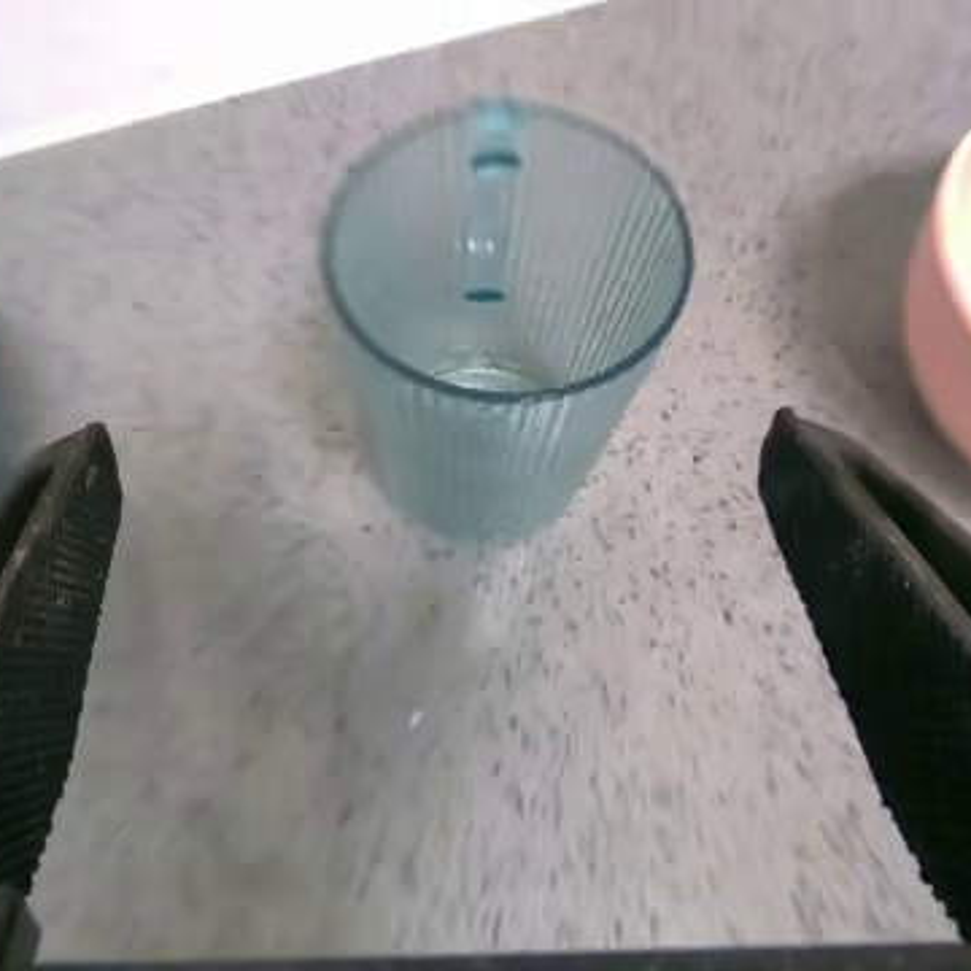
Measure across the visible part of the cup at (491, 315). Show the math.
Actual span ≈ 8.2 cm
Edges: (321, 230), (637, 388)
Span in the image = √((637 - 321)² + (388 - 230)²) = 353 px
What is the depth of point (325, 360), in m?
0.315
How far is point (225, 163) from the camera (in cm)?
35.9
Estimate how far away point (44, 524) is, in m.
0.096
